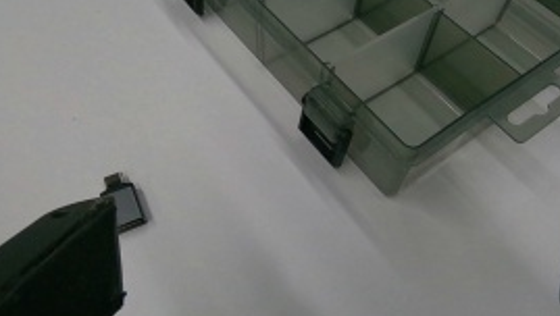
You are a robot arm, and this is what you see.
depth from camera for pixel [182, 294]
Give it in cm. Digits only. 17.5
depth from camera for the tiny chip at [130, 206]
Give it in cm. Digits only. 18.7
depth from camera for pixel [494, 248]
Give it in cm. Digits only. 18.4
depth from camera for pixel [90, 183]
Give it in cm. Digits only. 20.1
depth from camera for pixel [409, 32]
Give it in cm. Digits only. 19.8
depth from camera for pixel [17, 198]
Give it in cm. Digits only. 19.7
